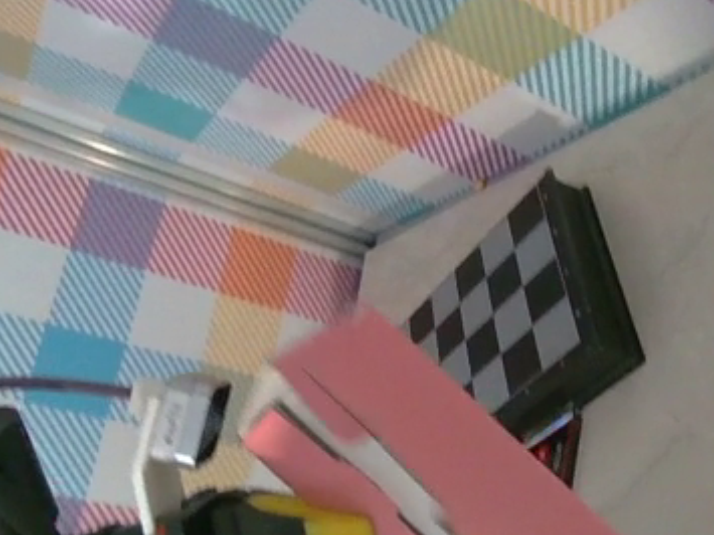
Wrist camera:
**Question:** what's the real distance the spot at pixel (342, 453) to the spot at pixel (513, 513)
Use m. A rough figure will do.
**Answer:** 0.21 metres

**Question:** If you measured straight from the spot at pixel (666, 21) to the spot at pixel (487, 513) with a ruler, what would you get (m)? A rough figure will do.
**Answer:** 0.47 metres

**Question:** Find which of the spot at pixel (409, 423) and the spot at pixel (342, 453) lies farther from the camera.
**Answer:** the spot at pixel (342, 453)

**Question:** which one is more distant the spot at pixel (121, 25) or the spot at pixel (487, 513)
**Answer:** the spot at pixel (121, 25)

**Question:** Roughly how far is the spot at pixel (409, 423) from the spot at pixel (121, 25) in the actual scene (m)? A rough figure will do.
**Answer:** 0.61 metres

